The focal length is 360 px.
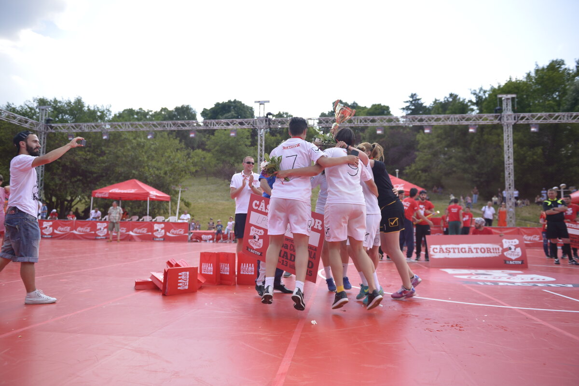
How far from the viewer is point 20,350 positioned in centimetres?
263

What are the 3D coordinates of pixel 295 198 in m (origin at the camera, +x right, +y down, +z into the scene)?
(0.06, 0.06, 3.72)

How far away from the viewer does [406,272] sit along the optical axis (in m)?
4.58

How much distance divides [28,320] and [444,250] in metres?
8.50

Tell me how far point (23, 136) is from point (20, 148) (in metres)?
0.14

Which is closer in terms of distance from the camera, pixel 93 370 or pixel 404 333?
pixel 93 370

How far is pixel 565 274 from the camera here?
7488mm

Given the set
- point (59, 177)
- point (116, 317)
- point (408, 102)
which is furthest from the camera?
point (408, 102)

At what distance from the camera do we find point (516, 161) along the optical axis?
38156 mm

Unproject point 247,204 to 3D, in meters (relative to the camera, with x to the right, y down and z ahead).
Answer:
(-0.66, 0.17, 5.63)

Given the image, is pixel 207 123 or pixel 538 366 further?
pixel 207 123

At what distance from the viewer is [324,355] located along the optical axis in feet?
8.69

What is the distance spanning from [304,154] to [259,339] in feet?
6.21

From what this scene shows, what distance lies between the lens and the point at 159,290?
5074 mm

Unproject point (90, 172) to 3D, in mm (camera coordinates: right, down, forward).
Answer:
(-16907, -1721, 30359)

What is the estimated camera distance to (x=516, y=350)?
9.16ft

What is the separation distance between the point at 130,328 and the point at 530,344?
3413 mm

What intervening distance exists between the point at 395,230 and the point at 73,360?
3596mm

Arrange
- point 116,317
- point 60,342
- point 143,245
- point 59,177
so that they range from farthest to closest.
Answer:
1. point 59,177
2. point 143,245
3. point 116,317
4. point 60,342

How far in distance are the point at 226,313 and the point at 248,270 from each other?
196cm

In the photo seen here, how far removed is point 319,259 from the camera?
4727 mm

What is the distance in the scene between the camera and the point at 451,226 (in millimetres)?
11305

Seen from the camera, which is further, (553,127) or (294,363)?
(553,127)
